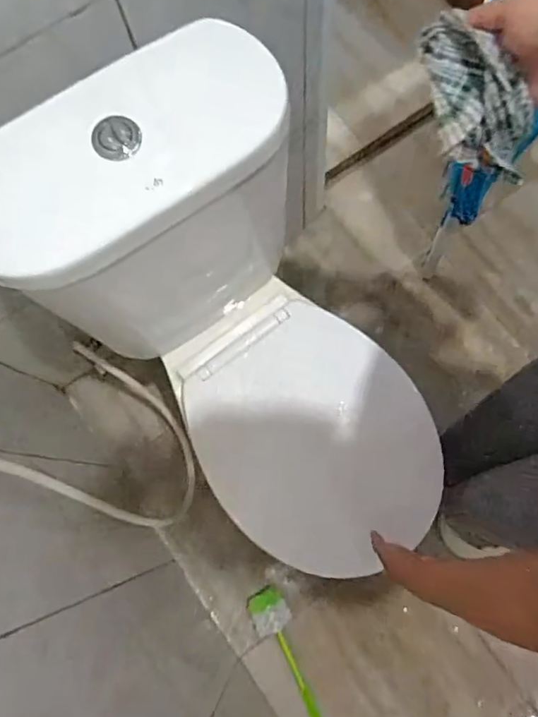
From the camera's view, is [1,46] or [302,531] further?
[302,531]

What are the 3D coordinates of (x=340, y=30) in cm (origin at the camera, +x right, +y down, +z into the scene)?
(18.3, -82.4, 139.0)

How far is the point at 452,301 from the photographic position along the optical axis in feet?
4.272

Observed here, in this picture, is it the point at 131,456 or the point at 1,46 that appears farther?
the point at 131,456

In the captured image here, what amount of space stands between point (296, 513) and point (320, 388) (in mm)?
195

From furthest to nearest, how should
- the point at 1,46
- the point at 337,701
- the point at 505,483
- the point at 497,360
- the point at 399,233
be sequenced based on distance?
the point at 399,233
the point at 497,360
the point at 337,701
the point at 505,483
the point at 1,46

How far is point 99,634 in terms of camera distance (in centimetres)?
78.2

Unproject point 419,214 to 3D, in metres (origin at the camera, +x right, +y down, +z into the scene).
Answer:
(0.383, -0.366, 1.363)

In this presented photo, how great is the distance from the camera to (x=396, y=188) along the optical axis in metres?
1.370

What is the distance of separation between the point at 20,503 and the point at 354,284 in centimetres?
86.7

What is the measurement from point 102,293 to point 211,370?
7.52 inches

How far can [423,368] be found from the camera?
1264 millimetres

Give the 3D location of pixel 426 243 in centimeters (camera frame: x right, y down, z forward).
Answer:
(39.6, -28.9, 134.1)

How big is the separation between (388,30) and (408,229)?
53.7cm

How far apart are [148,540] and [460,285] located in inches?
36.47

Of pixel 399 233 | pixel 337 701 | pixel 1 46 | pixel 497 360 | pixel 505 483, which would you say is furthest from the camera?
pixel 399 233

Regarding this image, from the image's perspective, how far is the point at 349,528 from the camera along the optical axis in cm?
78.1

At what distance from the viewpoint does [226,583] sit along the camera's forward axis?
121.4cm

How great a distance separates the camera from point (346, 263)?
1.347 m

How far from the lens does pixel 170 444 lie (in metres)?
1.327

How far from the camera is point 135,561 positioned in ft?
3.138

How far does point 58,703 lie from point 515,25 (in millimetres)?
799

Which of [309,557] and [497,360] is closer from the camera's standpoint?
[309,557]
